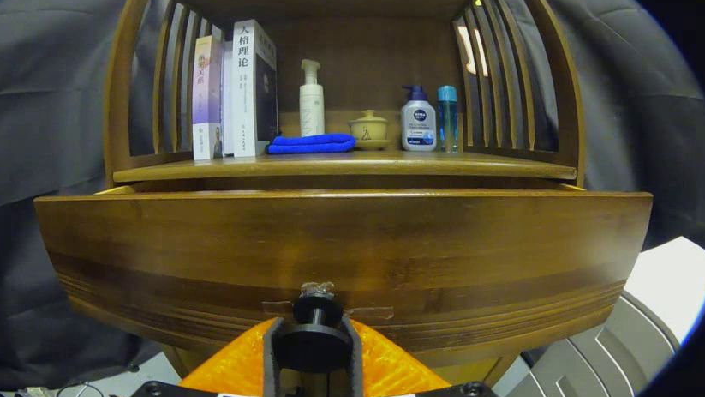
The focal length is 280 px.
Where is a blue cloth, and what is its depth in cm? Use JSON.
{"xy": [333, 142], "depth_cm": 42.4}
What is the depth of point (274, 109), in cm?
50.5
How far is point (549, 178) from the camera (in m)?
0.228
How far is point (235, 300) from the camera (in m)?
0.157
